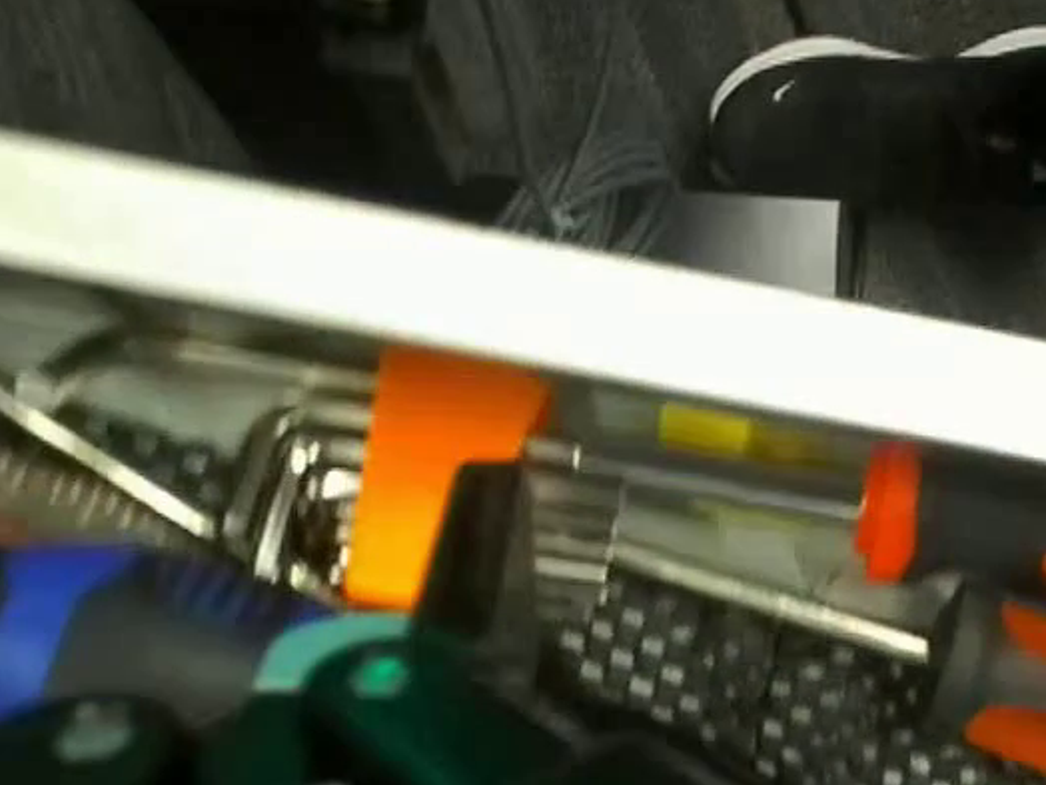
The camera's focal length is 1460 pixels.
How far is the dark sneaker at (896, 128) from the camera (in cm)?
106.2
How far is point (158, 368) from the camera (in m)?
0.303
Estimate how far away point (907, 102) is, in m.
1.073
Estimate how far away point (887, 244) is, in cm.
114.0
